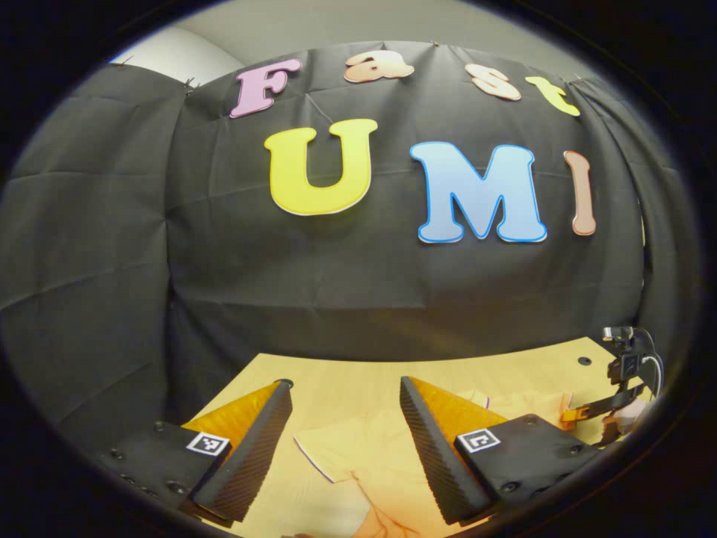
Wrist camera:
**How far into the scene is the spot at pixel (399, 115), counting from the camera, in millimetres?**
That's 643 millimetres.

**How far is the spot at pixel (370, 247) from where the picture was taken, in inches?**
It's about 25.8 inches away.

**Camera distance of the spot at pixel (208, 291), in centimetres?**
Maybe 72.9 centimetres.

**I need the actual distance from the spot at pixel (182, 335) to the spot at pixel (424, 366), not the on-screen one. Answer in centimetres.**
Approximately 92.9 centimetres.

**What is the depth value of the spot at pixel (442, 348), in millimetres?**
652 millimetres, roughly.

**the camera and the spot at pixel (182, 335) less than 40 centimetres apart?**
no

